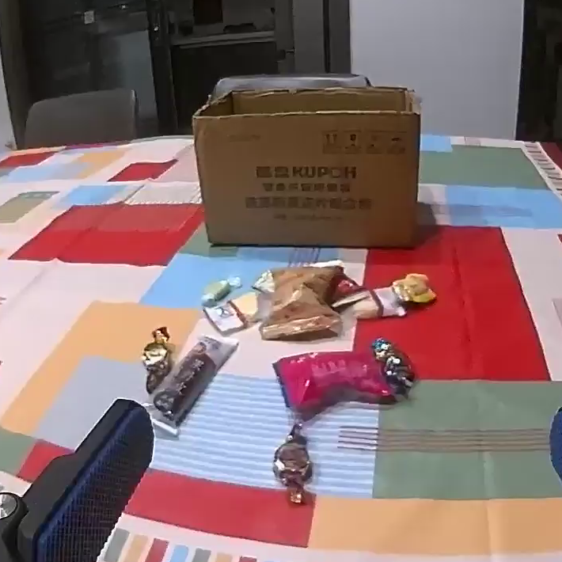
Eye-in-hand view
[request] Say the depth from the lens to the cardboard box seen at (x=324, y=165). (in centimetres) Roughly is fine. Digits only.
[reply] 49
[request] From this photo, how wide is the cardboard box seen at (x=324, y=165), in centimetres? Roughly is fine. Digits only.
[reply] 23
